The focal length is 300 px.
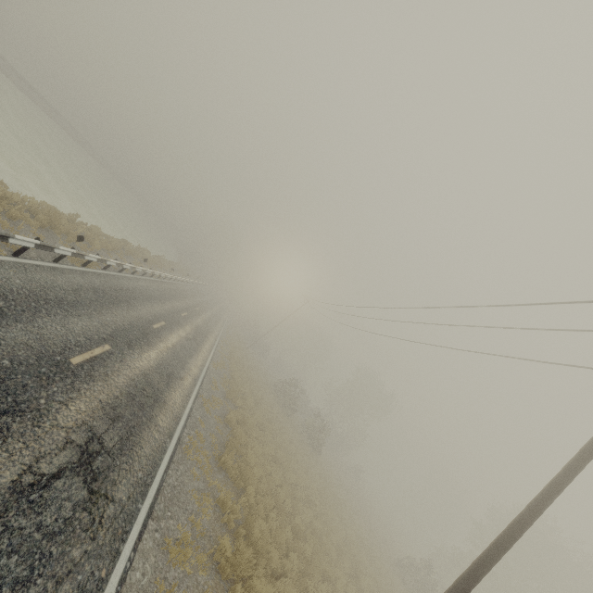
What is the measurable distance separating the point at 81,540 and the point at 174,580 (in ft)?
7.99

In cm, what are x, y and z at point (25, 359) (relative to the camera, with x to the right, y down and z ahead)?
(-578, 135, 632)

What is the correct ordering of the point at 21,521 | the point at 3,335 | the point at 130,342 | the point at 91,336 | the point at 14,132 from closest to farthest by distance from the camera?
the point at 21,521
the point at 3,335
the point at 91,336
the point at 130,342
the point at 14,132

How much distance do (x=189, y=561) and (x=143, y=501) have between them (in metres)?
1.77

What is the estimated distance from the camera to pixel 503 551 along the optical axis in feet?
19.4

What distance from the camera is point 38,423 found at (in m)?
5.53

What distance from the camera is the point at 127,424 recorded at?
7797mm

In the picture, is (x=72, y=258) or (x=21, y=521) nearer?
(x=21, y=521)

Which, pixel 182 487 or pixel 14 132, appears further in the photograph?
pixel 14 132

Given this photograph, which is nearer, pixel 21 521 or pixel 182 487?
pixel 21 521

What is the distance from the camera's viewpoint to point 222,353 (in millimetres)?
26781

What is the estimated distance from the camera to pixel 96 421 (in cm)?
689

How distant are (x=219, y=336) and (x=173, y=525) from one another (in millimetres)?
23996

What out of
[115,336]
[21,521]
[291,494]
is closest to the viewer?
[21,521]

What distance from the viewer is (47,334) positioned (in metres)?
7.52

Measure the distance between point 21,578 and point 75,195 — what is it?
27259mm

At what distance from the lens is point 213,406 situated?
15.2 meters

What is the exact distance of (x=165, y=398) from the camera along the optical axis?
10.7m

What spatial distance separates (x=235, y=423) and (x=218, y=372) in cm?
623

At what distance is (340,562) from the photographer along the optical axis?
14117 millimetres
